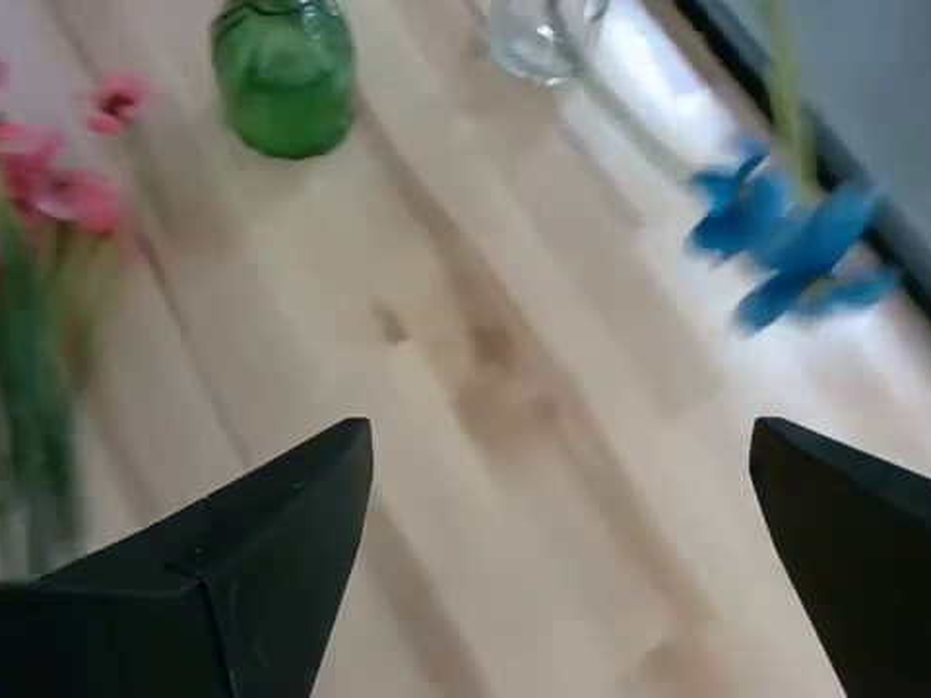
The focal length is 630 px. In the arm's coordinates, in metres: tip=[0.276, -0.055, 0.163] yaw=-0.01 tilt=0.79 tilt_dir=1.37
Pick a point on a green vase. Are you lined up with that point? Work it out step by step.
Green vase: at (282, 45)
Where the gripper would land, going straight down: (462, 548)
Offset right in the picture ≈ -0.094 m
Offset up in the picture ≈ 0.197 m
Picture right, in the arm's axes = (cos(yaw), sin(yaw)) = (cos(-0.01), sin(-0.01)) = (1.000, -0.010)
Picture up, in the arm's axes = (-sin(yaw), cos(yaw)) = (0.010, 1.000)
Move = offset right × picture right + offset up × picture up = -0.094 × (1.000, -0.010) + 0.197 × (0.010, 1.000) = (-0.092, 0.198) m
Goal = tip + move = (0.276, -0.055) + (-0.092, 0.198) = (0.184, 0.143) m
Distance to move = √((-0.092)² + 0.198²) = 0.218 m
Lined up (within 0.02 m)? 0.218 ≥ 0.02, so no
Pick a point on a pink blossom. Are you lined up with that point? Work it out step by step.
Pink blossom: at (119, 97)
Where the gripper would land, going straight down: (462, 548)
Offset right in the picture ≈ -0.157 m
Offset up in the picture ≈ 0.169 m
Picture right, in the arm's axes = (cos(yaw), sin(yaw)) = (cos(-0.01), sin(-0.01)) = (1.000, -0.010)
Picture up, in the arm's axes = (-sin(yaw), cos(yaw)) = (0.010, 1.000)
Move = offset right × picture right + offset up × picture up = -0.157 × (1.000, -0.010) + 0.169 × (0.010, 1.000) = (-0.155, 0.171) m
Goal = tip + move = (0.276, -0.055) + (-0.155, 0.171) = (0.121, 0.116) m
Distance to move = √((-0.155)² + 0.171²) = 0.231 m
Lined up (within 0.02 m)? 0.231 ≥ 0.02, so no
